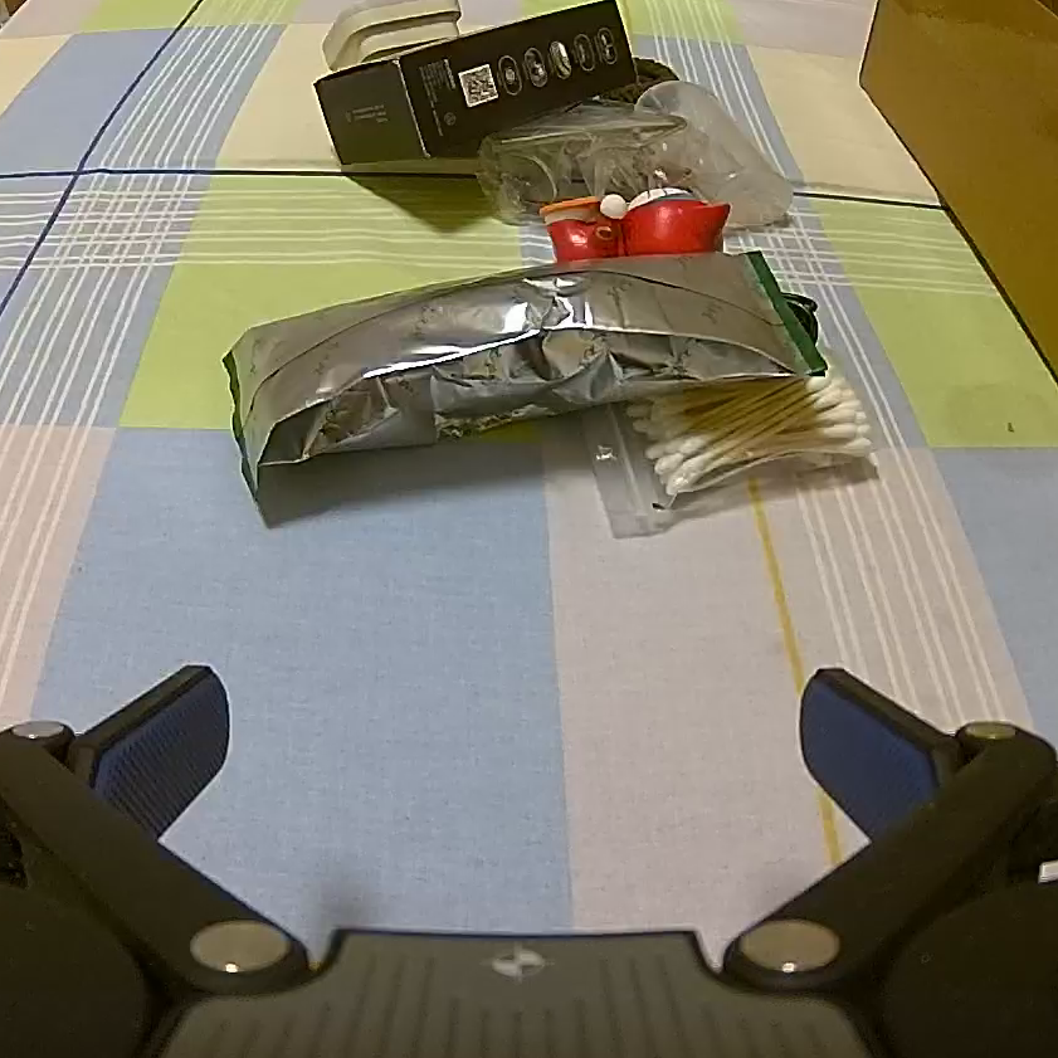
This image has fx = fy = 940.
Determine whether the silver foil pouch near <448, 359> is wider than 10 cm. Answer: no
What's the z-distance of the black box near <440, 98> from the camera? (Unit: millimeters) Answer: Looks like 365 mm.
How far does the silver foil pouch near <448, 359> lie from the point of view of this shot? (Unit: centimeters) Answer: Estimated at 27.0 cm.
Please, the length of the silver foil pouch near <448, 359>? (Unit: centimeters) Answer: I make the silver foil pouch near <448, 359> about 18.3 cm.
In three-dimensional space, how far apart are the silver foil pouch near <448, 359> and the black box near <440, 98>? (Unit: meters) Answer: It's about 0.151 m.
